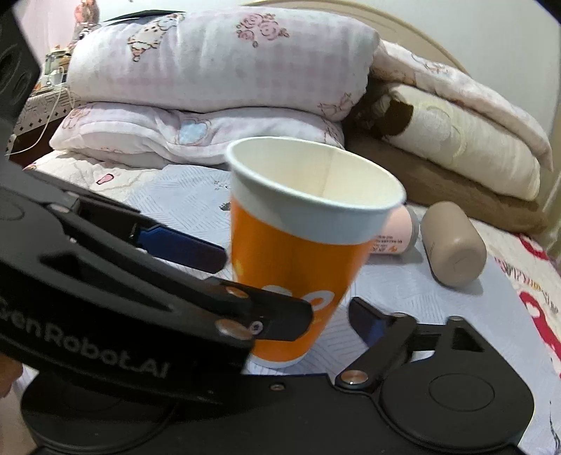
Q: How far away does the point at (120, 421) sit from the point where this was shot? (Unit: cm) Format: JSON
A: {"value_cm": 3.7}
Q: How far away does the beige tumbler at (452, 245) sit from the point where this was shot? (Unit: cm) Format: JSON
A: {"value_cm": 24.3}
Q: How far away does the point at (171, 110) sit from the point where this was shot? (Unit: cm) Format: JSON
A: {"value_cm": 42.6}
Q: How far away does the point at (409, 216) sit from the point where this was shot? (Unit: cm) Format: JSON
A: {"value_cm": 27.2}
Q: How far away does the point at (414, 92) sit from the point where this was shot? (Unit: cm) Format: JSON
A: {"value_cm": 41.5}
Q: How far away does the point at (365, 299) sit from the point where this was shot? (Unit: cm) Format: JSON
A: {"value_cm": 23.7}
